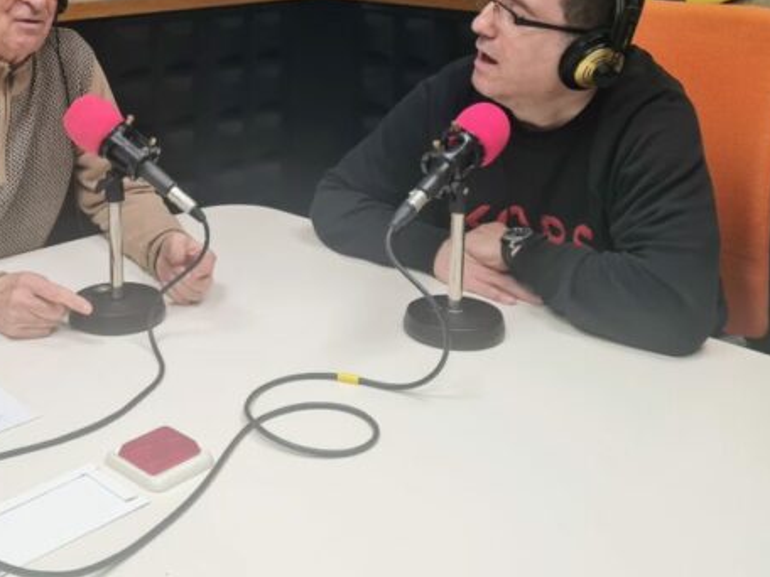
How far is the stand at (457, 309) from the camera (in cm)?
130.4
